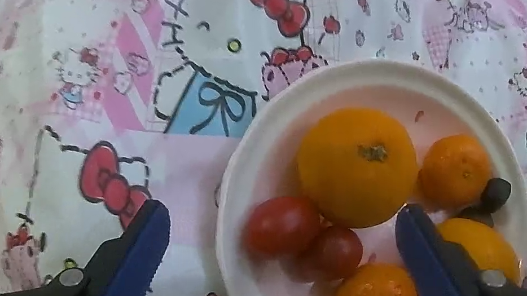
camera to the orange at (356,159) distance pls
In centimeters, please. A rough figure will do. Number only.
15
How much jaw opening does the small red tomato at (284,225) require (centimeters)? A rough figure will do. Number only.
4
